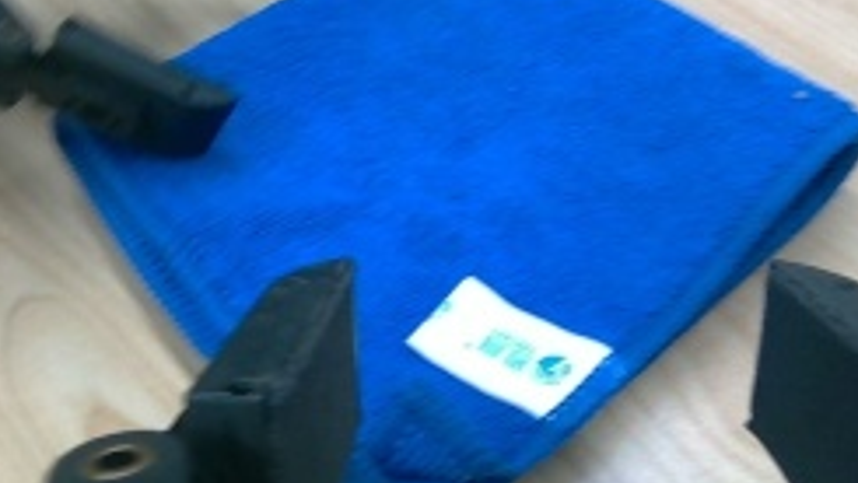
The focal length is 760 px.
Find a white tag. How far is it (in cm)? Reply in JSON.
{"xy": [502, 348], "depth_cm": 15.3}
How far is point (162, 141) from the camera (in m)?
0.187
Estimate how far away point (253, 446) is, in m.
0.068
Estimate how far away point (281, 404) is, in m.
0.069
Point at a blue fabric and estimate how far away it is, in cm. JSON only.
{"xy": [502, 127], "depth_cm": 18.8}
